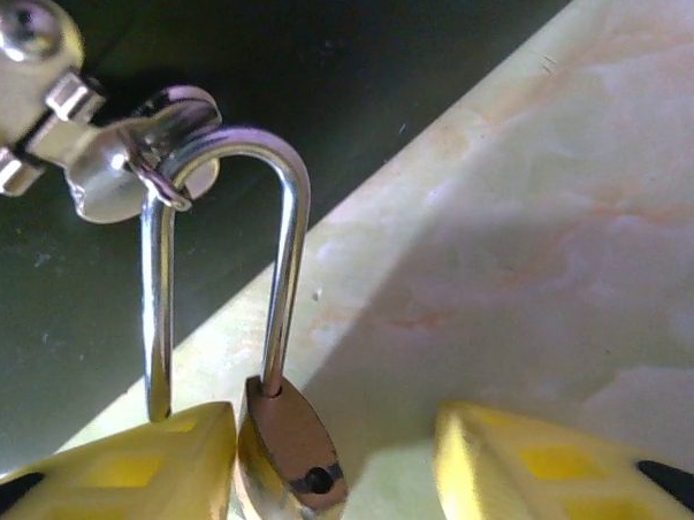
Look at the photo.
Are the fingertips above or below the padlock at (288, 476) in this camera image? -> above
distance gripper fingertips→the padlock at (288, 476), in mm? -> 18
